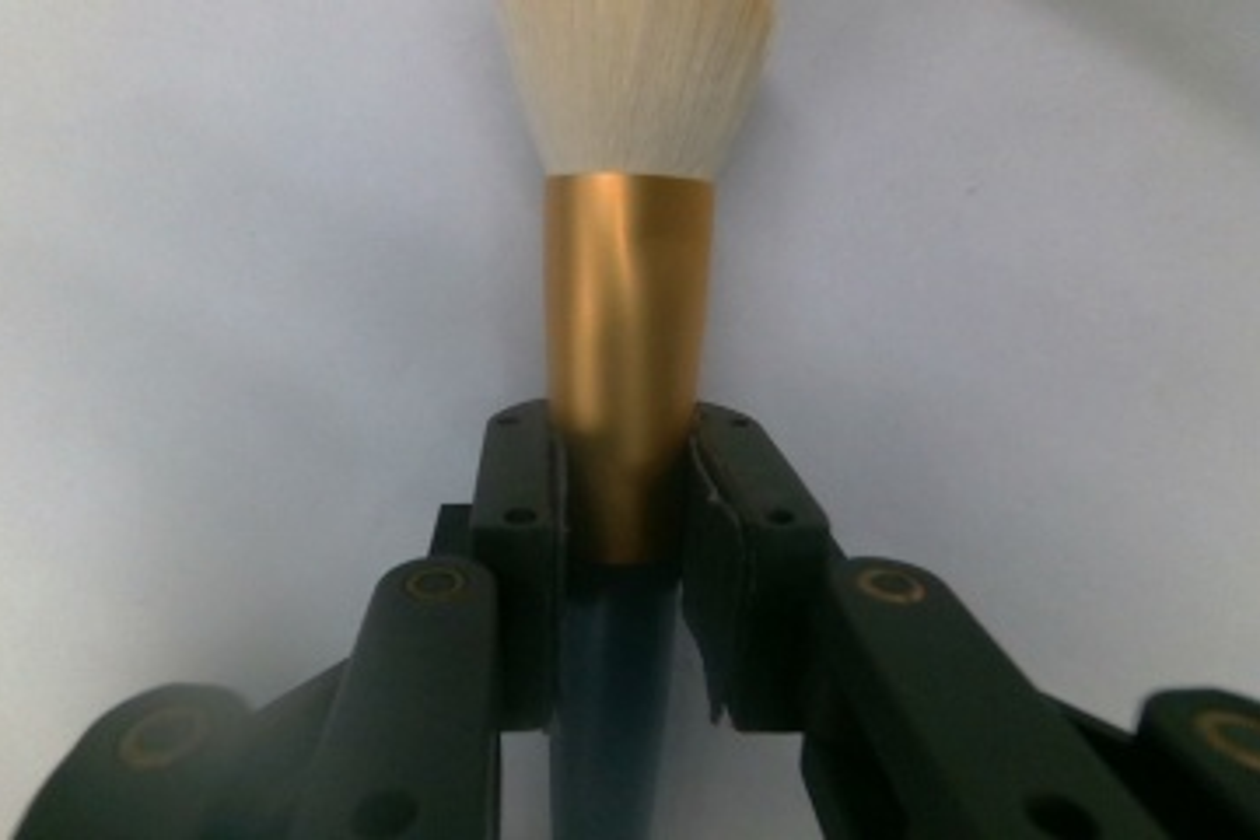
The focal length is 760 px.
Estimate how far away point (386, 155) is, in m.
0.110
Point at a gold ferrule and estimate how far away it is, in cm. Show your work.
Location: (628, 222)
Edge pixels: (630, 176), (630, 561)
Size in the image = 561 - 176 = 385 px
Physical size ~ 4.1 cm
Depth = focal length * physical size / size in the image = 760 * 4.1 / 385 = 8.1 cm
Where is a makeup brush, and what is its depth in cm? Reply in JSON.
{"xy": [635, 68], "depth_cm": 7.4}
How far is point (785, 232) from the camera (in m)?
0.108
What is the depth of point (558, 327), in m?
0.083
